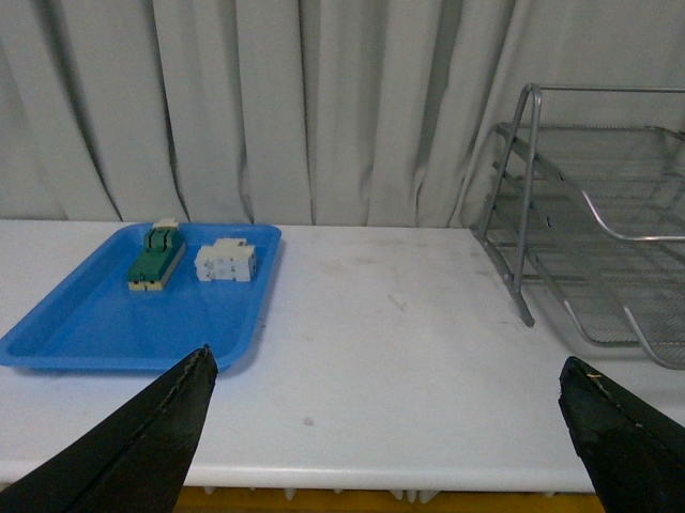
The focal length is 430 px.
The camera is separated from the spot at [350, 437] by 381 mm.
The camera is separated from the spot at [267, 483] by 348 mm.
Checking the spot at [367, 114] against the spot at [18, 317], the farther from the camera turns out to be the spot at [367, 114].
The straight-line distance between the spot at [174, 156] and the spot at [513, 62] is 530 mm.
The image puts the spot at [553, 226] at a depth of 479 mm.
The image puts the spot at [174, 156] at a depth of 687 mm.
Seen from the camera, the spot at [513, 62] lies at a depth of 596 mm.
